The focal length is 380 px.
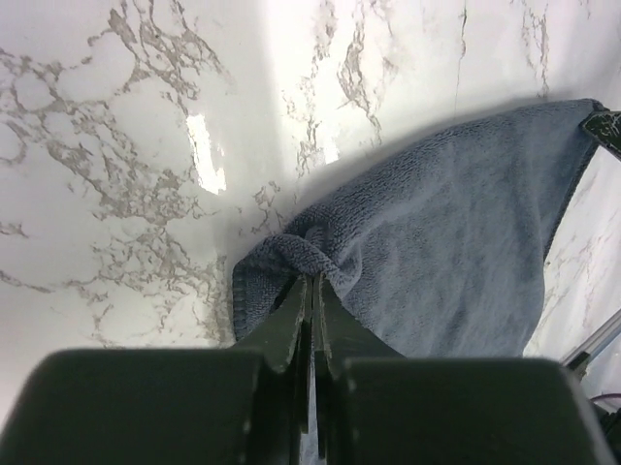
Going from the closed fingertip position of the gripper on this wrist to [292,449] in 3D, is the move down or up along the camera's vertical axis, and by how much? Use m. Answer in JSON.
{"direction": "down", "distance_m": 0.023}

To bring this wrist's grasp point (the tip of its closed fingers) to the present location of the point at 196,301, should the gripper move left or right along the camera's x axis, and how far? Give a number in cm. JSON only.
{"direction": "left", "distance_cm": 4.9}

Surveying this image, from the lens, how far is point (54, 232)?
121mm

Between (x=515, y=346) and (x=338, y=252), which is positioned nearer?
(x=338, y=252)

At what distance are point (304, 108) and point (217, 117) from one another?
3.7cm

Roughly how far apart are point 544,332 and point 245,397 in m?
0.50

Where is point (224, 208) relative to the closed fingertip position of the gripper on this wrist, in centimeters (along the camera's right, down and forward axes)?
(-3.5, -2.9, 0.3)

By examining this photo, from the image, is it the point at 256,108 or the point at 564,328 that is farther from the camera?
the point at 564,328

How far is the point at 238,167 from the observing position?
5.87 inches

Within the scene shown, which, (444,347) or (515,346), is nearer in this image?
(444,347)

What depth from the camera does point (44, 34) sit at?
0.336ft

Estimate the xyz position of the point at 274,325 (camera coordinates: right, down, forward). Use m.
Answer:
(-0.010, 0.022, 0.092)

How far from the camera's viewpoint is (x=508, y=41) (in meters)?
0.21

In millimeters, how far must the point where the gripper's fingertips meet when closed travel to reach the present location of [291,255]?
14

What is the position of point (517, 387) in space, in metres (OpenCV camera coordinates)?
(0.017, 0.013, 0.032)

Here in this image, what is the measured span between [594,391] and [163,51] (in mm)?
957

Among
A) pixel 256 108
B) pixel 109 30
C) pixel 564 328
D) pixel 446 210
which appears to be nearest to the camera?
pixel 109 30

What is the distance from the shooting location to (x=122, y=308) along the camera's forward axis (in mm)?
144

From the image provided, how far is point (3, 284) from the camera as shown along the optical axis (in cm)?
11.9

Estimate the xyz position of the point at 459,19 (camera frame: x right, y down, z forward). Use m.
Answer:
(0.071, -0.106, 0.186)

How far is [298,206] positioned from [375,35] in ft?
0.27

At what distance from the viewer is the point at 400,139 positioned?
193 millimetres

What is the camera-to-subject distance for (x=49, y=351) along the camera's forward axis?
0.440 feet

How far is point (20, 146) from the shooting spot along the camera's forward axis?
0.11 m

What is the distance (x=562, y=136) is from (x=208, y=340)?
26.5cm

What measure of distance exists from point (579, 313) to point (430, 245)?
401 mm

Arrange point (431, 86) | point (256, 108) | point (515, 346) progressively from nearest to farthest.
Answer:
point (256, 108)
point (431, 86)
point (515, 346)
